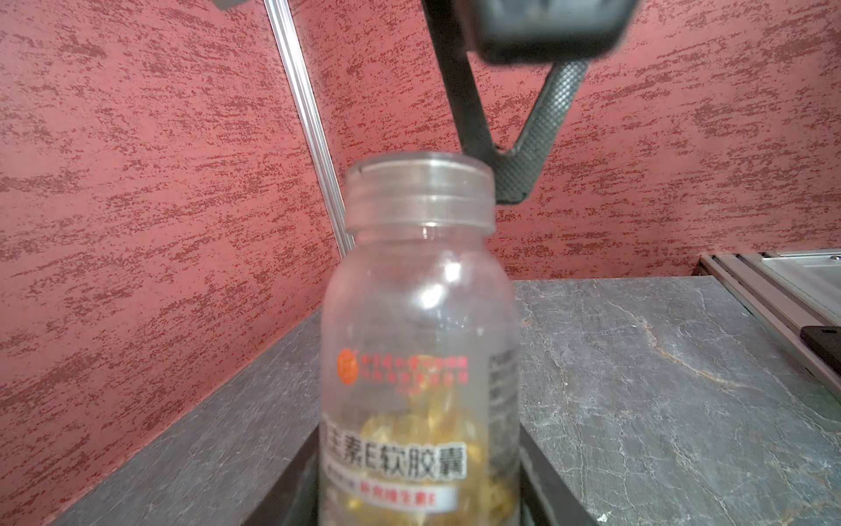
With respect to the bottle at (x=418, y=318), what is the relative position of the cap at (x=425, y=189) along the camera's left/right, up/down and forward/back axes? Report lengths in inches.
Right 0 inches, up 1 inch, forward 0 inches
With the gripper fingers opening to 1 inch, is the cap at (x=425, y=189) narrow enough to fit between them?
Yes
